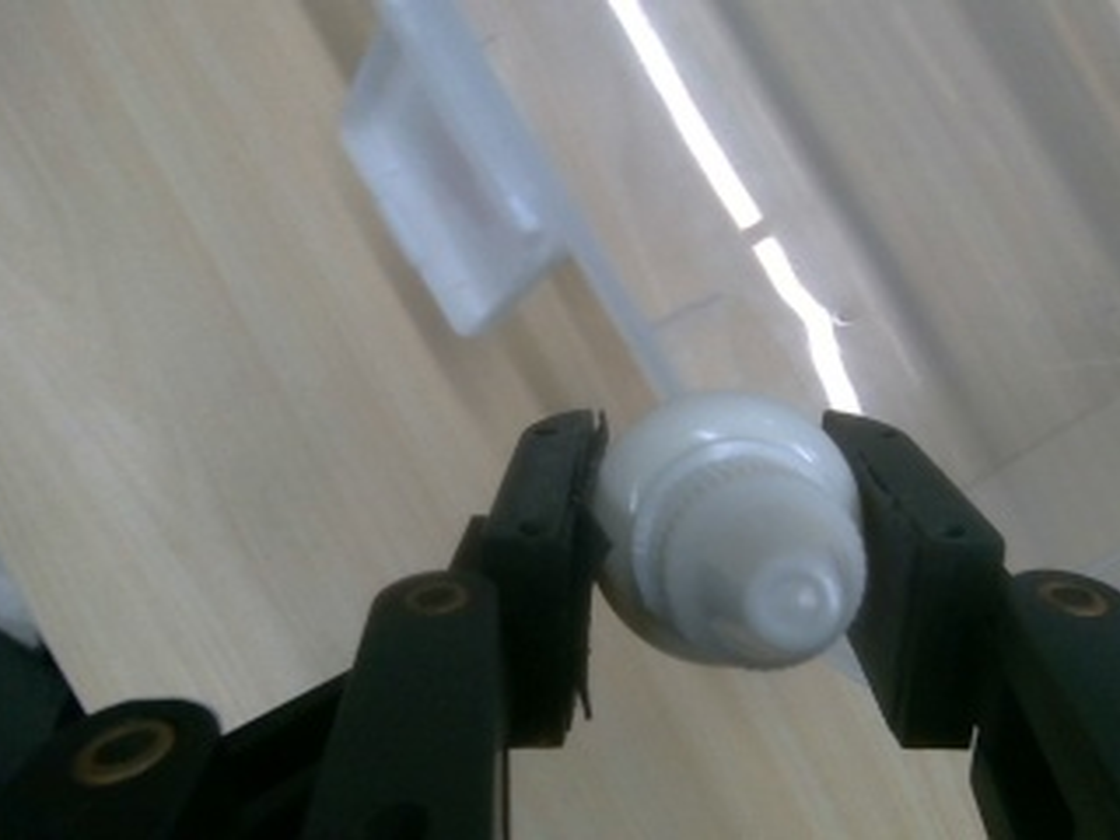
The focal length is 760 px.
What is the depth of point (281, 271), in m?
0.254
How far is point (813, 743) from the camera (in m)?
0.259
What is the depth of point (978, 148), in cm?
25.9
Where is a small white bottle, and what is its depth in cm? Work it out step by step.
Pixel: (726, 491)
Endpoints: (607, 530), (859, 530)
Span in pixels = 859 − 607 = 252 px
True span ≈ 2.6 cm
Distance from the camera = focal length × true span ÷ span in pixels = 760 × 2.6 ÷ 252 = 7.8 cm
